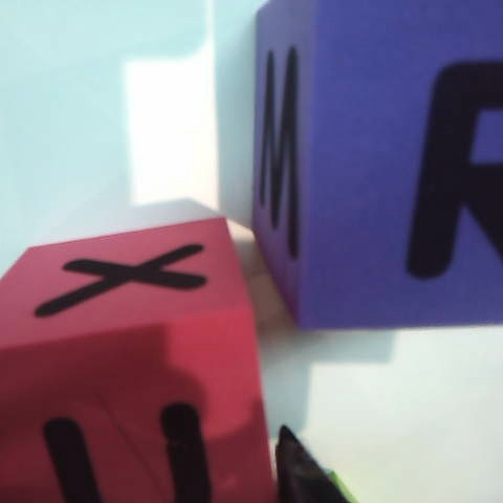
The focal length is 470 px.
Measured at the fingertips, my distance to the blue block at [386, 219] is 0.06 m.
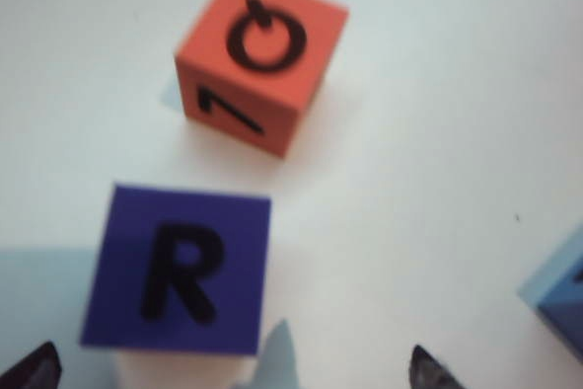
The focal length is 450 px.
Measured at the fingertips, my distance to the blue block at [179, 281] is 0.04 m.
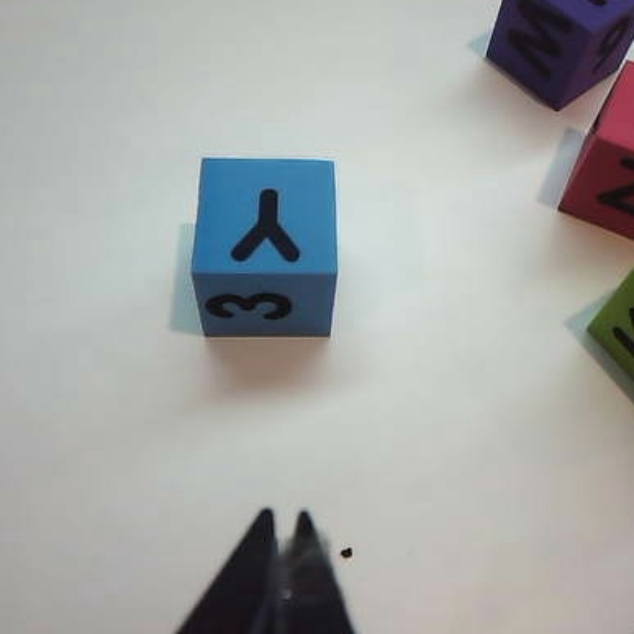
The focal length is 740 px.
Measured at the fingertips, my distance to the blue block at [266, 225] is 0.17 m.
